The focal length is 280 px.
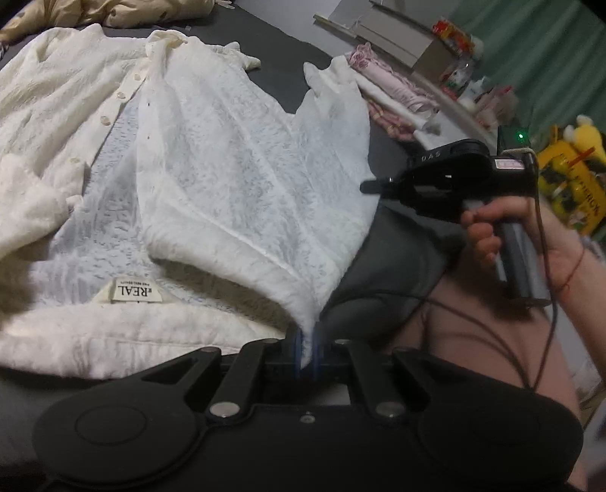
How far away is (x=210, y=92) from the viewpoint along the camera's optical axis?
0.982ft

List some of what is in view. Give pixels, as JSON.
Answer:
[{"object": "knee", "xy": [474, 341]}, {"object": "yellow toy", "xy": [578, 136]}, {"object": "white lace cardigan", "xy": [235, 163]}]

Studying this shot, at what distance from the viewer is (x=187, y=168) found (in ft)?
0.689

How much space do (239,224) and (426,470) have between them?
190mm

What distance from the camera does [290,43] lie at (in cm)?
79.1

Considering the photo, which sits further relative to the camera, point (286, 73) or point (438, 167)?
point (286, 73)

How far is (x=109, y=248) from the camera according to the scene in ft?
0.475

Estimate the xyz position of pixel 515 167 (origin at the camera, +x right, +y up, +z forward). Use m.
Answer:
(0.188, 0.084, 0.195)

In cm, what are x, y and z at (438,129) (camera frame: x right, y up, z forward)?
(31.1, 31.5, 57.7)

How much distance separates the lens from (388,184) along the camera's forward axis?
28.1 centimetres

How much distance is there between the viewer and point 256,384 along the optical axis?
0.071m

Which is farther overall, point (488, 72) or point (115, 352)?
point (488, 72)

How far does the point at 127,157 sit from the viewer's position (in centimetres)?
18.4

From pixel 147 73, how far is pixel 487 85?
45.05 inches

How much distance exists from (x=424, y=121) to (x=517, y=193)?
1.276ft

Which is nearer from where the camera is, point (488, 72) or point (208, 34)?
point (208, 34)

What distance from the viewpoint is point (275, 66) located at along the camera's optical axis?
53.0cm

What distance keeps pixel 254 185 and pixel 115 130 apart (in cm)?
15.4
